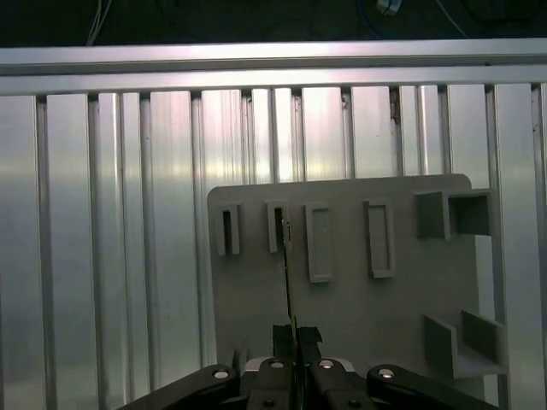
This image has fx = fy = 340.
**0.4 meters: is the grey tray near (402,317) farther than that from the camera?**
No.

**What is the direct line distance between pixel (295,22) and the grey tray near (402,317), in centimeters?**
111.3 centimeters.

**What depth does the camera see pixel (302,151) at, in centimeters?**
26.9 centimeters.

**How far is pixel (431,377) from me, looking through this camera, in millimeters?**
261 millimeters.

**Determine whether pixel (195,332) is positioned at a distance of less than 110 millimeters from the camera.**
No.

